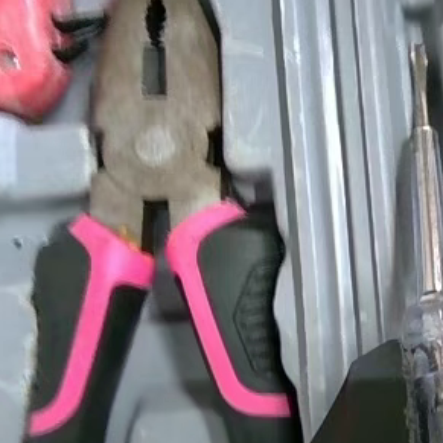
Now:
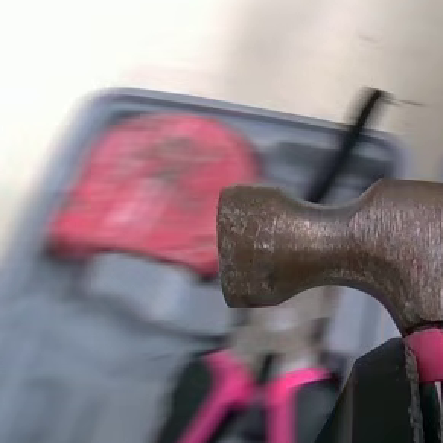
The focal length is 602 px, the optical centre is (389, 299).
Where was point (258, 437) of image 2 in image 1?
[178, 315]
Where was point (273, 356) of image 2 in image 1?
[156, 204]
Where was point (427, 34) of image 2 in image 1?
out of view
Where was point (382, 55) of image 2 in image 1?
out of view
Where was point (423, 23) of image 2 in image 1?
out of view
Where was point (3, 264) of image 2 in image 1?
out of view
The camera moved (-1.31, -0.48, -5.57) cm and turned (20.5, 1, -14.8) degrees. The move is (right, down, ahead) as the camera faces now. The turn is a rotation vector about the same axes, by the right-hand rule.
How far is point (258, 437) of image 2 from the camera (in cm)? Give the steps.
Same point in image 1: (178, 315)
Lens distortion: small
Without the rotation = (178, 315) rotated by (-20.5, -1, 14.8) degrees = (127, 478)
Shift in x = 127 − 258 = -131 px
Pixels from centre = 127 − 389 = -262 px
Depth = (focal length × move right − pixels from centre × move ahead) / shift = (602 × (-1.31) − (-262) × (-5.57)) / (-131) = (-788.62 − 1459.34) / (-131) = -2247.96 / (-131) = 17.2 cm
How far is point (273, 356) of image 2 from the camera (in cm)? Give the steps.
Same point in image 1: (156, 204)
Lens distortion: small
Without the rotation = (156, 204) rotated by (-20.5, -1, 14.8) degrees = (150, 361)
Shift in x = 150 − 273 = -123 px
Pixels from centre = 150 − 389 = -239 px
Depth = (focal length × move right − pixels from centre × move ahead) / shift = (602 × (-1.31) − (-239) × (-5.57)) / (-123) = (-788.62 − 1331.23) / (-123) = -2119.85 / (-123) = 17.2 cm
